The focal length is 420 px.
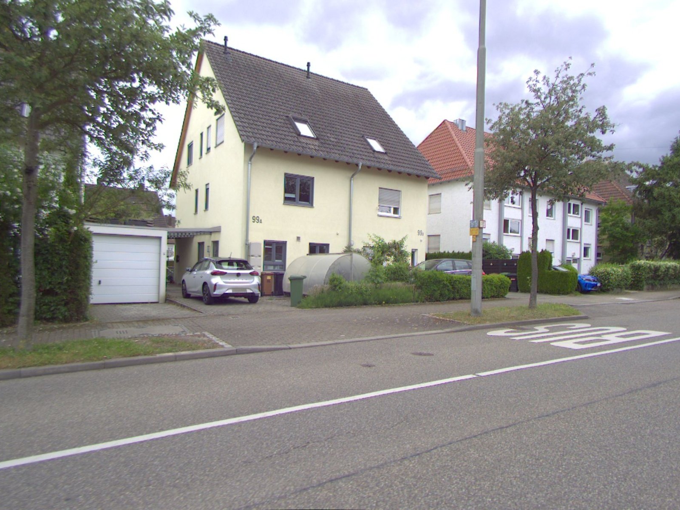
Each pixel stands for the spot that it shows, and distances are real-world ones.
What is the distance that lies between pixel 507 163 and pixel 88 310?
11.4 m

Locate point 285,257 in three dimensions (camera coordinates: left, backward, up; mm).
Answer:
(2267, -17279, -98)

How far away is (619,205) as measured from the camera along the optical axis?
130 feet

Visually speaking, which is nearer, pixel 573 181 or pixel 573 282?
pixel 573 181

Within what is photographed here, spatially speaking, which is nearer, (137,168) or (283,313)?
(137,168)

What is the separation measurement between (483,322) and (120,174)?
29.4 ft

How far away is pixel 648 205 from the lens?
3784 cm

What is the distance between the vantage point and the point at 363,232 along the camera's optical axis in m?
19.6

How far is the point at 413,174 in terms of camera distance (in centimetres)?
2134

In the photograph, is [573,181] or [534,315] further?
[573,181]

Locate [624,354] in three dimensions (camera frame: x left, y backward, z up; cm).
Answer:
(-452, -689, -153)

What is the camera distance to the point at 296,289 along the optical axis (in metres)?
12.6

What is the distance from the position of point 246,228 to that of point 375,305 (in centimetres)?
668

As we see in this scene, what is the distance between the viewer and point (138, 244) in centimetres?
1414

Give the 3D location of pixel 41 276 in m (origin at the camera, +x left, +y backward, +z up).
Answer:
(6.17, -8.35, -0.42)

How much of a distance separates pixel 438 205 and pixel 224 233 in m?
16.9

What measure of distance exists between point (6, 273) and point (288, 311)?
597 cm

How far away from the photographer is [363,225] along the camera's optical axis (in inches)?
769

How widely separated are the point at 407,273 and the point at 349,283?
4.07 m

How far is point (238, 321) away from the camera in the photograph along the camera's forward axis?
902cm

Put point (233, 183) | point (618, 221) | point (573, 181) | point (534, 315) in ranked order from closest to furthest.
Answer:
point (534, 315) < point (573, 181) < point (233, 183) < point (618, 221)

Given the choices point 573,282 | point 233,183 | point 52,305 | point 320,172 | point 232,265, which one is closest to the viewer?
point 52,305

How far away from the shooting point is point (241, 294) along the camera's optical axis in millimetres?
14572
